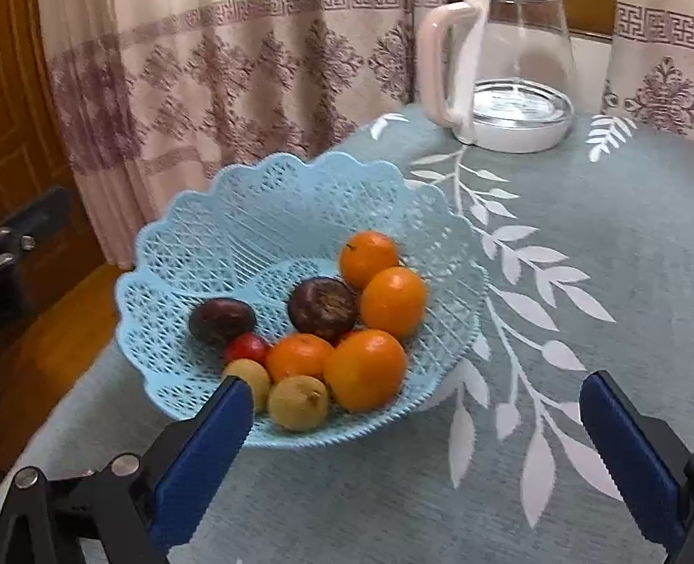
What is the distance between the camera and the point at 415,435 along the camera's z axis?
202mm

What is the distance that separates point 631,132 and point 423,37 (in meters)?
0.302

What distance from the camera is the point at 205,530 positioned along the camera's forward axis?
173 mm

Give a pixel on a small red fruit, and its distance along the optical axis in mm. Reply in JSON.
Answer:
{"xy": [246, 349], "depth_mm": 222}

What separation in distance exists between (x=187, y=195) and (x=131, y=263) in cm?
147.8

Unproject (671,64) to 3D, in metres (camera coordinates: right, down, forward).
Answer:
(0.434, -0.301, 0.369)

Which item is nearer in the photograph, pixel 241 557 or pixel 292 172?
pixel 241 557

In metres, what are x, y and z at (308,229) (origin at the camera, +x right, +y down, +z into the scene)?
(-0.029, -0.039, 0.307)

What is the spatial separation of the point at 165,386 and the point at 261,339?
2.47 inches

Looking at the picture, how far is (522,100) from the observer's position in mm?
411

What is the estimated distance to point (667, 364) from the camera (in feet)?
0.636

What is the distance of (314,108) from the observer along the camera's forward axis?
74.5cm

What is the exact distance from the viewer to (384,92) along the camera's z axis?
629 mm

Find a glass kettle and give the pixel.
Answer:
[507, 68]

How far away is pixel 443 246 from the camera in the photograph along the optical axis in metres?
0.253

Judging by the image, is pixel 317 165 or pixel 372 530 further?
pixel 317 165

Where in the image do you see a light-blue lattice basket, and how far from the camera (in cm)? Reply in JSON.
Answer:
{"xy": [301, 181], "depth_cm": 30.4}

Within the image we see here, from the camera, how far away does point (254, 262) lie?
0.977 ft

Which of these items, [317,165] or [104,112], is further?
[104,112]
